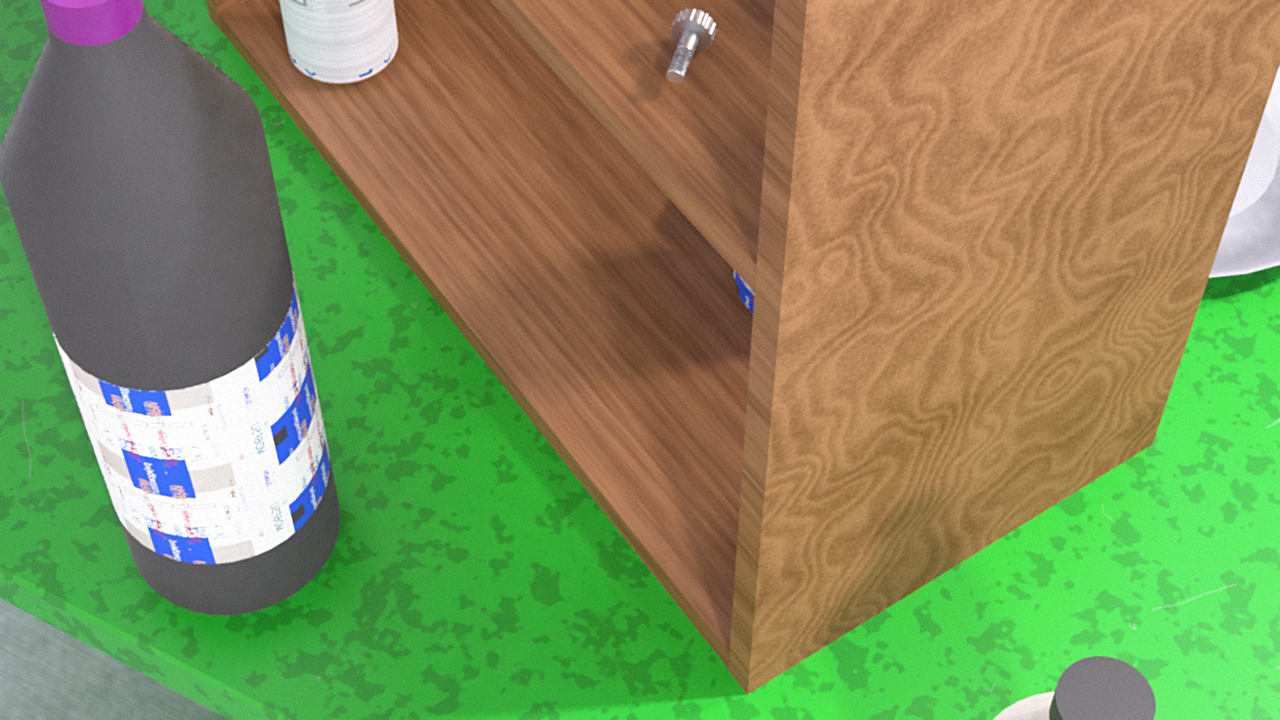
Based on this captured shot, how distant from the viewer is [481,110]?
1033 millimetres

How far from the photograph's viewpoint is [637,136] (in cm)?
69.7

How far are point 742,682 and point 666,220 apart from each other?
0.773 ft

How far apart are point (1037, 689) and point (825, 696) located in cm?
8.5

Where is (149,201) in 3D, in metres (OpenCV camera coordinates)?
(-0.157, -0.051, 0.691)

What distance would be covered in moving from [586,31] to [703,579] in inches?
10.02

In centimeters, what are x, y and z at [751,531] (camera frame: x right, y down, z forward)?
(4.0, 6.1, 77.2)

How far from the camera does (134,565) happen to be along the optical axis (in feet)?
2.940

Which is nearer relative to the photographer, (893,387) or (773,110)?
(773,110)

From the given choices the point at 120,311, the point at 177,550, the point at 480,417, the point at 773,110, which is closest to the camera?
the point at 773,110

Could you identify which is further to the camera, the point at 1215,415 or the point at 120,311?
the point at 1215,415

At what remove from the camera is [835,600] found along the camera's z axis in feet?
2.778

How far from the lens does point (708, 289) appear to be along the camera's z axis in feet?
3.175

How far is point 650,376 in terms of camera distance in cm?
93.9

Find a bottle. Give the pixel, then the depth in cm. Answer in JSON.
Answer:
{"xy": [173, 306], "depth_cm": 72.3}

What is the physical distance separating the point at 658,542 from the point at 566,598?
0.044m

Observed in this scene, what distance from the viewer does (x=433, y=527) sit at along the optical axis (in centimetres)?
90.8

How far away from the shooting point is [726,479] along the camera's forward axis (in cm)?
90.7
